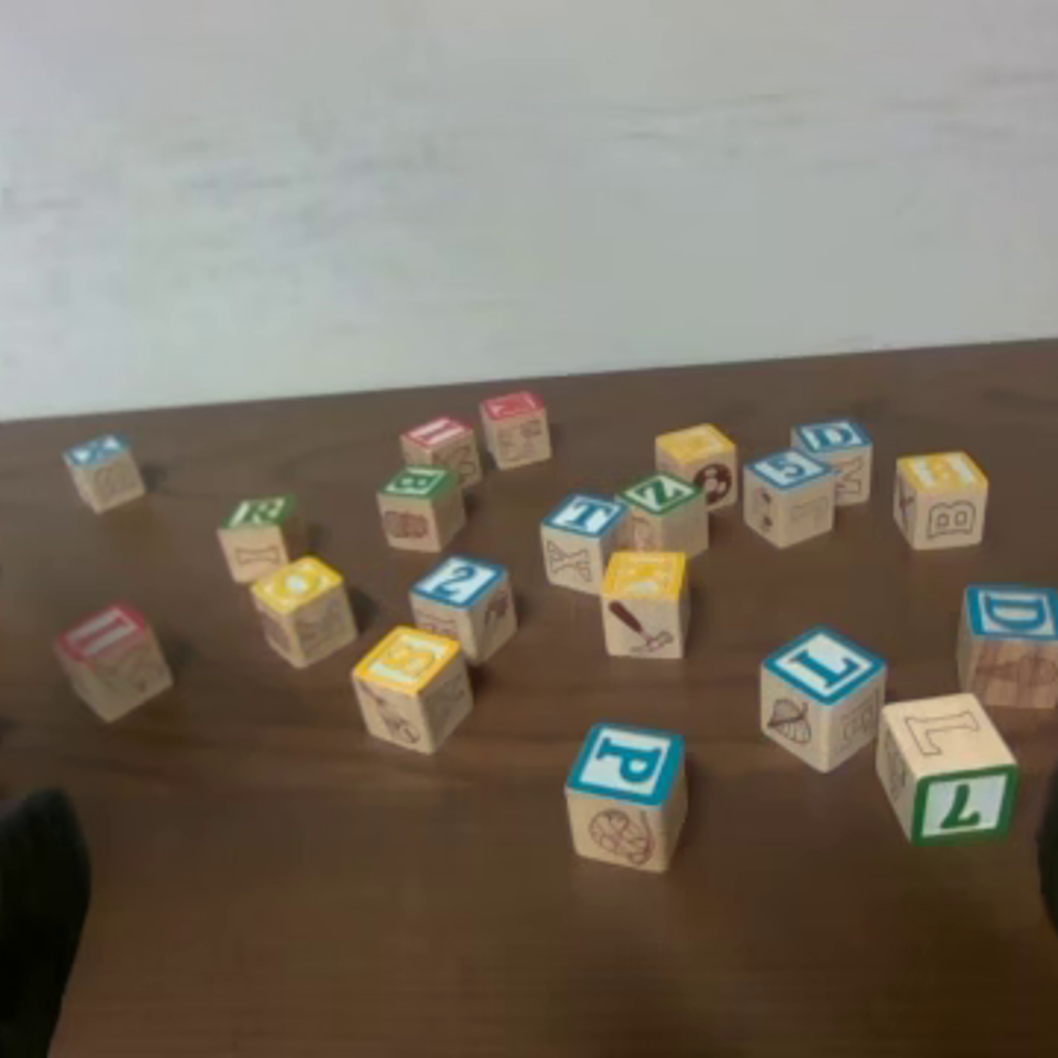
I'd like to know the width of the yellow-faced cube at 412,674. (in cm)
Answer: about 4.7 centimetres
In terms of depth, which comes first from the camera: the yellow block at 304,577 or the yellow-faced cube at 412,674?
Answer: the yellow-faced cube
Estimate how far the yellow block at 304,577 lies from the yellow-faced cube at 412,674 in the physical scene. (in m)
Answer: about 0.086 metres
